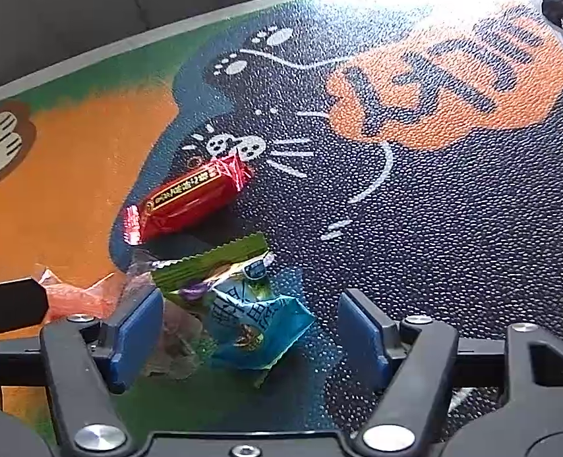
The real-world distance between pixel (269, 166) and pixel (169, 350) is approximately 113 mm.
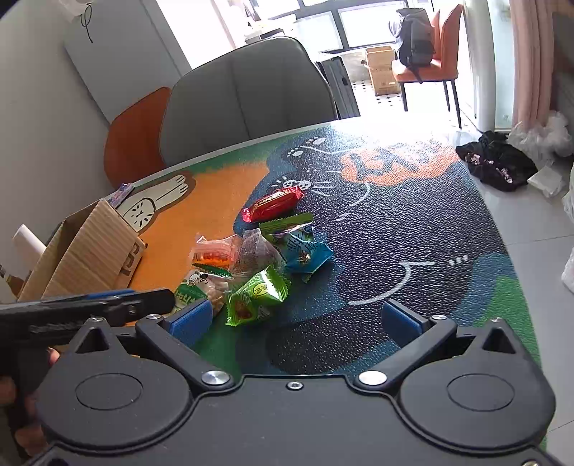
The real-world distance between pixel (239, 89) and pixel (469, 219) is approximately 600 mm.
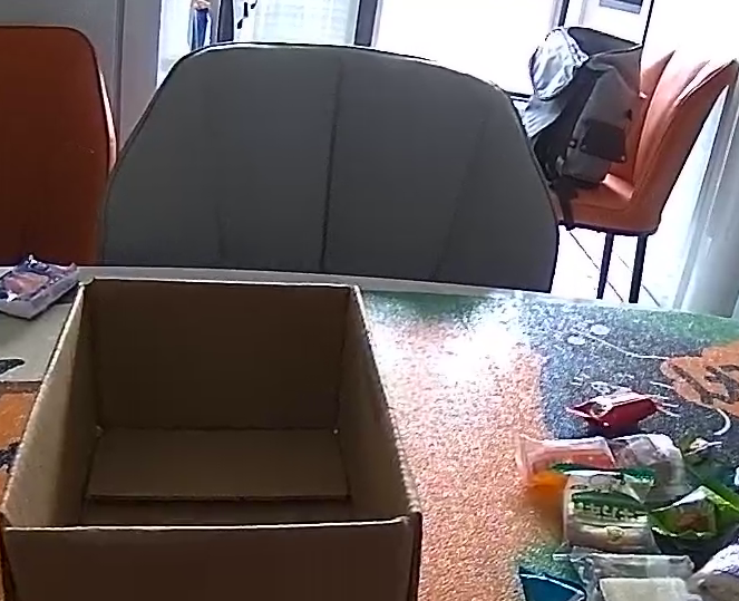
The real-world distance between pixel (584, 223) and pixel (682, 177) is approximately 462 mm.
